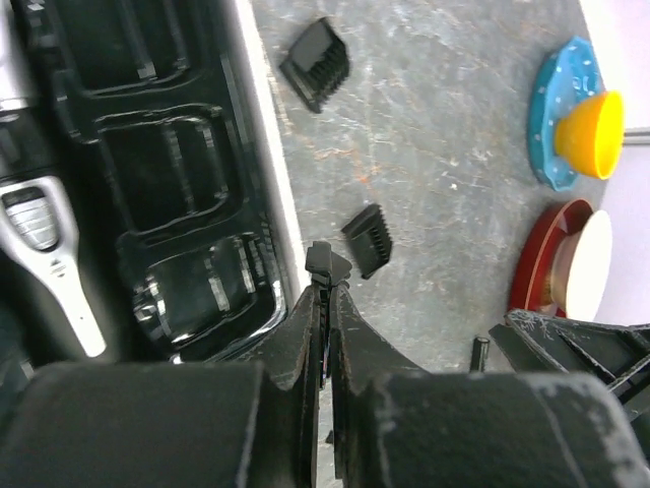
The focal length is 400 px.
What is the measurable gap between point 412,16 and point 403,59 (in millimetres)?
36

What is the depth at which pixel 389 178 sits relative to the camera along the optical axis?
339 mm

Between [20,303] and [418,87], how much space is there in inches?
12.59

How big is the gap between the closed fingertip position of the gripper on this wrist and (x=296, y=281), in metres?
0.066

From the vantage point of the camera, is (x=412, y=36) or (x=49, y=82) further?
(x=412, y=36)

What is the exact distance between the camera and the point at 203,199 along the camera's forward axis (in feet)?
0.608

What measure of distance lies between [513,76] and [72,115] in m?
0.459

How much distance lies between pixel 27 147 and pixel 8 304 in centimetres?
5.6

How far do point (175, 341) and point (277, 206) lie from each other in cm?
8.0

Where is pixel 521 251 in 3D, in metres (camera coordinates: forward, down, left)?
(0.549, 0.008, -0.264)

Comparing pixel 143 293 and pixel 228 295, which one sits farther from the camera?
pixel 228 295

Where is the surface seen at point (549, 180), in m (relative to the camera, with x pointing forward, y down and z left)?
(0.514, -0.085, -0.285)

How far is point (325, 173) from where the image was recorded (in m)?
0.291

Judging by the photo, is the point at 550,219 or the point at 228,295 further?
the point at 550,219

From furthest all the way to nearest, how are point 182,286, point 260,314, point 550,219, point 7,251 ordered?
1. point 550,219
2. point 260,314
3. point 182,286
4. point 7,251

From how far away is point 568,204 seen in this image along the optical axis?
1.849ft

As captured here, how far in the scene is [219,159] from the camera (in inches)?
7.22

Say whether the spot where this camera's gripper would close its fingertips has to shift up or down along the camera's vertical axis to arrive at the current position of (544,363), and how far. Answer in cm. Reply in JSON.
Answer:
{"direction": "down", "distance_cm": 7.0}

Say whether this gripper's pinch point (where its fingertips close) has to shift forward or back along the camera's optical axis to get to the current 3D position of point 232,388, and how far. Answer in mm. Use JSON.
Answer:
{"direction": "back", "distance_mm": 116}

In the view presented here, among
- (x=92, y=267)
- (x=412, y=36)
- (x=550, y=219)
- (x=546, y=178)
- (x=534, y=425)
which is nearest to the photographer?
(x=534, y=425)

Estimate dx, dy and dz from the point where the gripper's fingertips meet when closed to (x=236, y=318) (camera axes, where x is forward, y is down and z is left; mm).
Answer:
(53, 18, 46)

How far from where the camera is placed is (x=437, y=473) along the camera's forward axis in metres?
0.029

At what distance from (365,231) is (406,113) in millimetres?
113

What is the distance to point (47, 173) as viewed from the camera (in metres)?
0.140

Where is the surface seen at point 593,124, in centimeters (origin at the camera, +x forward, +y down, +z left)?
(47.9, -14.7, -31.9)

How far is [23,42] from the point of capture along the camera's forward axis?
0.137 meters

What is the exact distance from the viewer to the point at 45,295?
0.477 feet
